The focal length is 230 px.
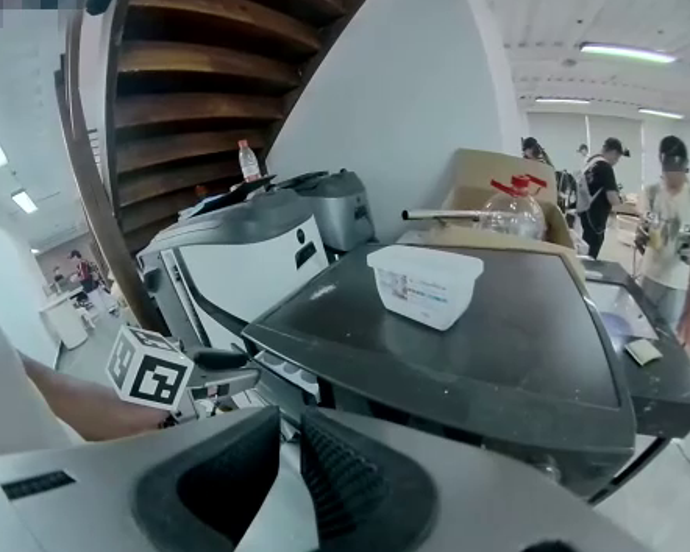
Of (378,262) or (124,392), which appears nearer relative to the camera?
(124,392)

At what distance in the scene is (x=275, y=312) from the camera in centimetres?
46.8

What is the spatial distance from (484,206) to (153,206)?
194.8cm

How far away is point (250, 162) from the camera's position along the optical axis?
0.810 m

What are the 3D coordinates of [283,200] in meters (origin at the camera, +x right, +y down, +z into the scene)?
(-0.190, -0.245, 0.722)

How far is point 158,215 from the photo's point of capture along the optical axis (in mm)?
1358

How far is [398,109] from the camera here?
1.293 m

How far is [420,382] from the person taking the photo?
10.51 inches

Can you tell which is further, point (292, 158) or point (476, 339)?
point (292, 158)

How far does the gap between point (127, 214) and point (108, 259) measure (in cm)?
35.8

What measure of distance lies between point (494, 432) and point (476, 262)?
216mm

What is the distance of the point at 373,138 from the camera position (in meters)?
1.421

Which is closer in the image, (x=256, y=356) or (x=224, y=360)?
(x=224, y=360)

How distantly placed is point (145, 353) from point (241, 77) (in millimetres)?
1494

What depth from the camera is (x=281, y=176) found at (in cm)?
181.5

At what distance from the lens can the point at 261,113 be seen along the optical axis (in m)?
1.381

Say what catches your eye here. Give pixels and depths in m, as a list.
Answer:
- machine (464, 354): 0.298 m

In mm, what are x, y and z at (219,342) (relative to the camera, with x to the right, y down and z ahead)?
(-424, 227, 709)
